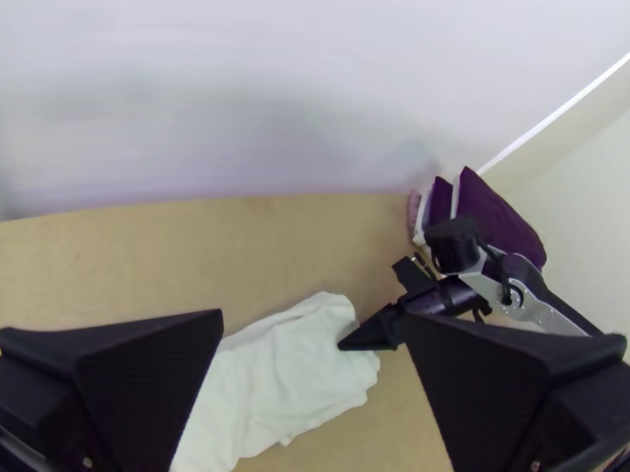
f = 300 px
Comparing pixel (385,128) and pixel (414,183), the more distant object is pixel (414,183).
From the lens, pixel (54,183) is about 34cm away.
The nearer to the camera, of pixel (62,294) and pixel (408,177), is pixel (62,294).
